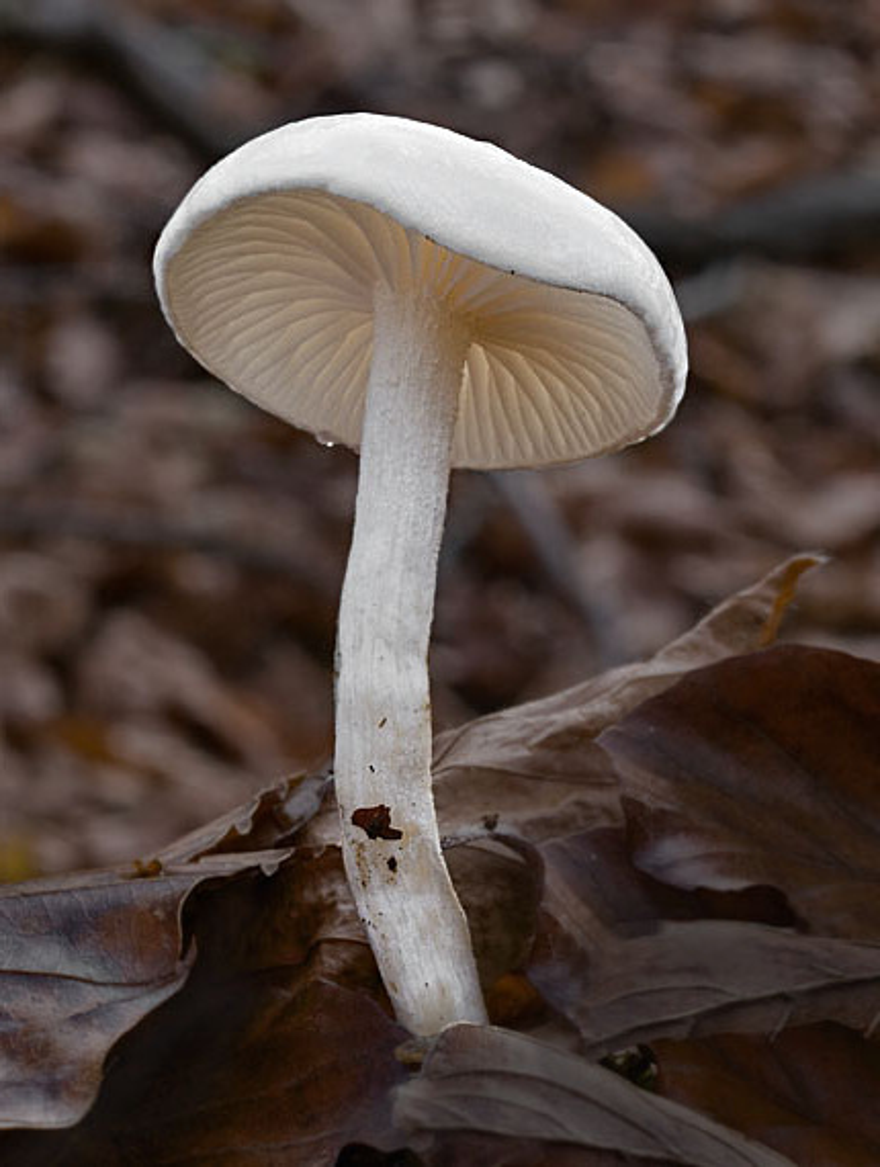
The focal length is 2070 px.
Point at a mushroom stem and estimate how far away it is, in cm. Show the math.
Location: (398, 668)
Opposite edges: (398, 293), (404, 1024)
Apparent span = sqrt((404 - 398)**2 + (1024 - 293)**2) = 731 px
Actual span ~ 6.1 cm
Distance = focal length * actual span / apparent span = 2070 * 6.1 / 731 = 17.3 cm
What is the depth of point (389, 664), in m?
0.173
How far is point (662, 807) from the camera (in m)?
0.173
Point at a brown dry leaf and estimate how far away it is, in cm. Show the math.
Location: (551, 1108)
Opposite edges: (408, 1084), (784, 1161)
Apparent span = sqrt((784 - 408)**2 + (1161 - 1084)**2) = 384 px
Actual span ~ 2.8 cm
Distance = focal length * actual span / apparent span = 2070 * 2.8 / 384 = 15.1 cm
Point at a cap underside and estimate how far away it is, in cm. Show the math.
Location: (320, 330)
Opposite edges: (168, 265), (668, 404)
Apparent span = sqrt((668 - 168)**2 + (404 - 265)**2) = 519 px
Actual span ~ 5.0 cm
Distance = focal length * actual span / apparent span = 2070 * 5.0 / 519 = 19.9 cm
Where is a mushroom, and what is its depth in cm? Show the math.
Location: (420, 385)
Opposite edges: (414, 121), (420, 1030)
Apparent span = sqrt((420 - 414)**2 + (1030 - 121)**2) = 909 px
Actual span ~ 7.7 cm
Distance = focal length * actual span / apparent span = 2070 * 7.7 / 909 = 17.5 cm
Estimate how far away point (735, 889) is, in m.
0.168
